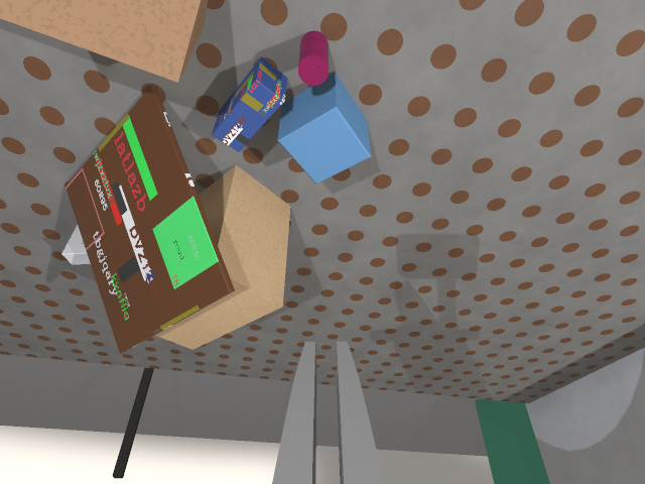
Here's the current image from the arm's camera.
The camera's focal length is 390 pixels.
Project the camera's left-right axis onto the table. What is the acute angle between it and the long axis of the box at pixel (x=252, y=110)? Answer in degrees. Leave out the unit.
48
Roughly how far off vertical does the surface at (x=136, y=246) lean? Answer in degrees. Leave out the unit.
37
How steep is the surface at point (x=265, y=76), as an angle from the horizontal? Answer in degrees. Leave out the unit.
90
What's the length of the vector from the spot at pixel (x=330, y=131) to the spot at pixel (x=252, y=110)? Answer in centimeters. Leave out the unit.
5.9
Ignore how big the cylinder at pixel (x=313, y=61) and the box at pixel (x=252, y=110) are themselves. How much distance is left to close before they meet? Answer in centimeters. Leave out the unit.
2.2
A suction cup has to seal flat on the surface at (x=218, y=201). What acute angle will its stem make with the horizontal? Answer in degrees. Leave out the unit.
0
